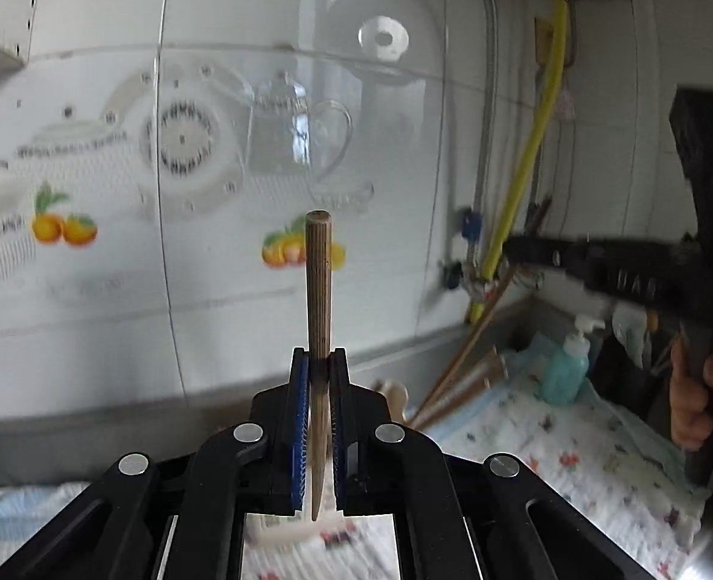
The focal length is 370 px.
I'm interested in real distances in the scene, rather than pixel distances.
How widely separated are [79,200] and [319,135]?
0.239 metres

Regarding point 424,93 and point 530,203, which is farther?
point 530,203

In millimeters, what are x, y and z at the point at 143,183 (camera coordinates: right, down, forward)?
(-184, -91, 276)

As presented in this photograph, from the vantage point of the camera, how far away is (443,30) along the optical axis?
37.5cm

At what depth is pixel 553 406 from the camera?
560mm

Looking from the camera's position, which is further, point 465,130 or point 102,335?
point 465,130

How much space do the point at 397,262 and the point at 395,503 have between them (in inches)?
16.24

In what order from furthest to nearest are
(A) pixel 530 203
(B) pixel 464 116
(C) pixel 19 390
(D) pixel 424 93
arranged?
(A) pixel 530 203 > (B) pixel 464 116 > (D) pixel 424 93 > (C) pixel 19 390

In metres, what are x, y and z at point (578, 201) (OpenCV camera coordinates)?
(0.415, -0.154, 0.588)

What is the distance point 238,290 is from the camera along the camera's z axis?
0.368 meters

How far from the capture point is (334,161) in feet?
1.211

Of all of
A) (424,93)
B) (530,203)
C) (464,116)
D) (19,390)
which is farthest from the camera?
(530,203)

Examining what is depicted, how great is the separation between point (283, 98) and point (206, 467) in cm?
33.2

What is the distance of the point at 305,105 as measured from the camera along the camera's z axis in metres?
0.329

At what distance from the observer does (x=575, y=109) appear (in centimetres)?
53.8

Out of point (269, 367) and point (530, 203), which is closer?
point (269, 367)

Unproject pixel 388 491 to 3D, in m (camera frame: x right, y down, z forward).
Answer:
(0.007, 0.042, 0.069)

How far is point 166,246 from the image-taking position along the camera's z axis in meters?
0.309

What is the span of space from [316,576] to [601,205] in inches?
27.19

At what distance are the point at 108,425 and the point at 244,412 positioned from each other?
15.6 cm

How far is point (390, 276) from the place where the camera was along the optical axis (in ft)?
1.557

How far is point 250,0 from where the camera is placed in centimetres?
25.5

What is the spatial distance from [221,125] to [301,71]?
0.313ft
